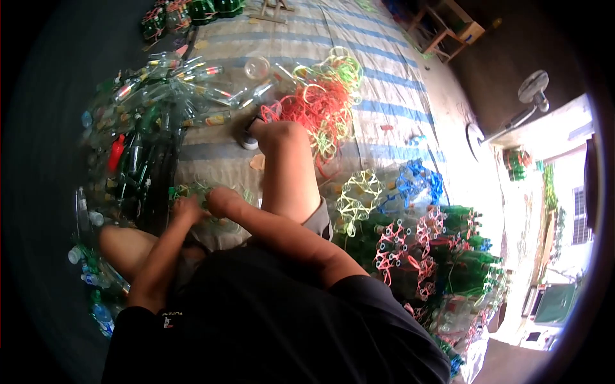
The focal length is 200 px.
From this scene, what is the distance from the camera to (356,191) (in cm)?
72.9

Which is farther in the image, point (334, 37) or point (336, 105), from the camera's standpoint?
point (334, 37)

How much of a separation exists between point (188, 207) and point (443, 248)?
113.7 cm

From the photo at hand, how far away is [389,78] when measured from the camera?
3.759ft

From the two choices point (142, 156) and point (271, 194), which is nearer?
point (271, 194)

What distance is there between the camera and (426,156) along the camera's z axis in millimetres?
1079

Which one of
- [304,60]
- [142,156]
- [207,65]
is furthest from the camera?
[304,60]

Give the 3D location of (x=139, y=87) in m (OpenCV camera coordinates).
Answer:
(-0.868, -0.530, 0.709)

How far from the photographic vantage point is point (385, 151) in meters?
1.025

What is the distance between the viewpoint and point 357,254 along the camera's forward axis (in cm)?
75.7

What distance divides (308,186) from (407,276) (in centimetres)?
76.7

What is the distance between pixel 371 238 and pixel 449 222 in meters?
0.625

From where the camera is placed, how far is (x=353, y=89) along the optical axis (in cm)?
105.3

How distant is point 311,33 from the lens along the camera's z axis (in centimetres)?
111.1

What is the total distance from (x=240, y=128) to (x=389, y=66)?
3.836 ft

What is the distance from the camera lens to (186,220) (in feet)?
1.521

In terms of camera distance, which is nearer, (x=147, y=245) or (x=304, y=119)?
(x=147, y=245)

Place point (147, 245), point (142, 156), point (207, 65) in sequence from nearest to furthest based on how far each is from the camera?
1. point (147, 245)
2. point (142, 156)
3. point (207, 65)

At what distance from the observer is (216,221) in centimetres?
59.1

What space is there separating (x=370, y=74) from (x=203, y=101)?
1051mm

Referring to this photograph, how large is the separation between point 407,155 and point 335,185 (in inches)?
25.22

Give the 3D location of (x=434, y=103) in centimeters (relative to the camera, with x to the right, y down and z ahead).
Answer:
(106.0, -63.3, 118.4)

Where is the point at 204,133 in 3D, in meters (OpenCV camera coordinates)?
(-0.470, -0.254, 0.876)
